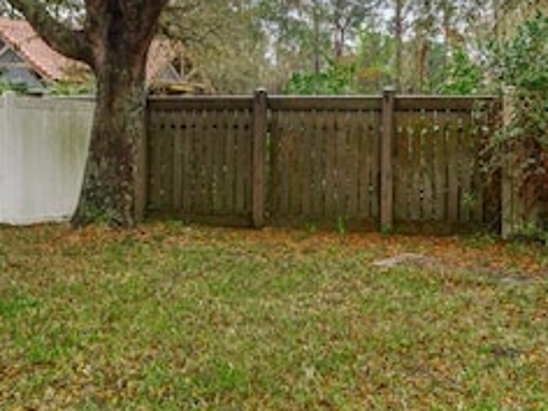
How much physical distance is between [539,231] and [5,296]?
3.96 m

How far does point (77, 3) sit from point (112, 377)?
217 inches

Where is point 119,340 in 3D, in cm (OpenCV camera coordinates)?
(-68, 60, 328)

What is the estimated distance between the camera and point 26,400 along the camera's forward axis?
2646 millimetres

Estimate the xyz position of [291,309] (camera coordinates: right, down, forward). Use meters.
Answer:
(0.11, 0.55, 3.77)

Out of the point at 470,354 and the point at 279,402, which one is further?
the point at 470,354

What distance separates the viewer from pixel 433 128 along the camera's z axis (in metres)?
6.02

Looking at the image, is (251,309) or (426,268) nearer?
(251,309)

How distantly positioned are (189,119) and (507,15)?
3929mm

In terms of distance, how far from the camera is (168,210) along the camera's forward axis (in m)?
7.23

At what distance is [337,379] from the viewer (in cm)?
274

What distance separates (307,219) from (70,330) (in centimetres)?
349

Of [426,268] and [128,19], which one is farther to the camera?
[128,19]

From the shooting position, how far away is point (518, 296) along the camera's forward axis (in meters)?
4.03

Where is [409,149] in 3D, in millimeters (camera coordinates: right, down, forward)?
(1260, -518, 6156)

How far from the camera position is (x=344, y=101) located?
6346 mm

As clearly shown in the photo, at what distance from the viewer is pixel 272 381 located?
2.73 metres

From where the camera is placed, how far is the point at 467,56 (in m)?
6.57

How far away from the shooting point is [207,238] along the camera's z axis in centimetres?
619

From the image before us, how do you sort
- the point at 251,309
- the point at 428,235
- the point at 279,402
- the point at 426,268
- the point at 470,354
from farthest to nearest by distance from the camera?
the point at 428,235, the point at 426,268, the point at 251,309, the point at 470,354, the point at 279,402

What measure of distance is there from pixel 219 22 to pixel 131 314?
21.6ft

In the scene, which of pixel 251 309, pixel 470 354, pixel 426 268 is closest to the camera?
pixel 470 354

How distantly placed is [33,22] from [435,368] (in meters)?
5.14
